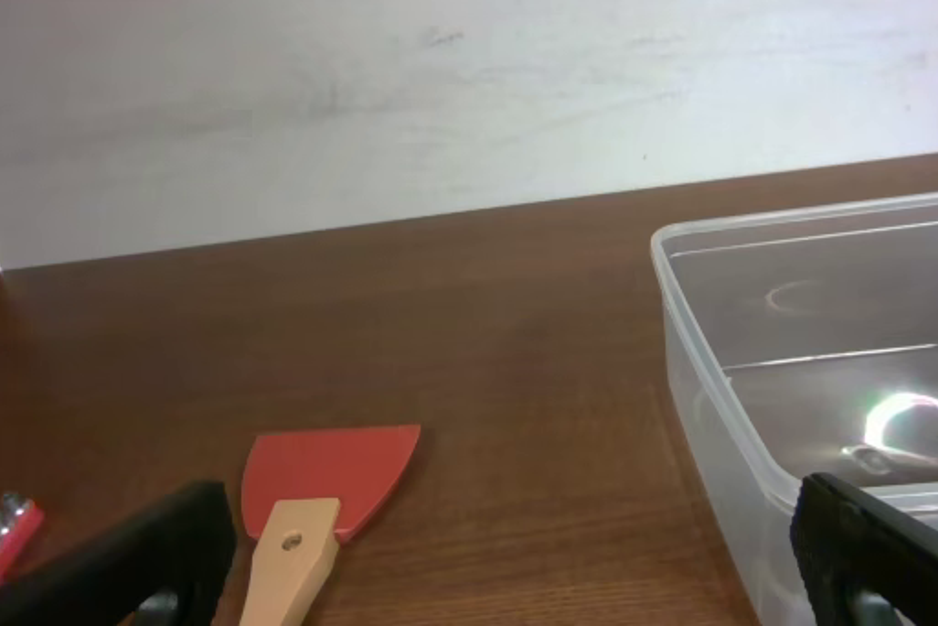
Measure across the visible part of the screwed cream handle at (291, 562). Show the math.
Real size ≈ 3.6 cm
Edge pixels: (253, 555), (330, 570)
Size in the image = √((330 − 253)² + (570 − 555)²) = 78 px
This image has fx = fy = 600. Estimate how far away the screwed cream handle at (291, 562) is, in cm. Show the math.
Depth = focal length × real size ÷ size in the image = 600 × 3.6 ÷ 78 = 27.7 cm
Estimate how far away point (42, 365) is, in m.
0.466
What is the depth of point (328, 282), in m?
0.524
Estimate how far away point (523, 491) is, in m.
0.307
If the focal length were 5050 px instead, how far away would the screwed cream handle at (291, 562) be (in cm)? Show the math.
Depth = focal length × real size ÷ size in the image = 5050 × 3.6 ÷ 78 = 233.1 cm
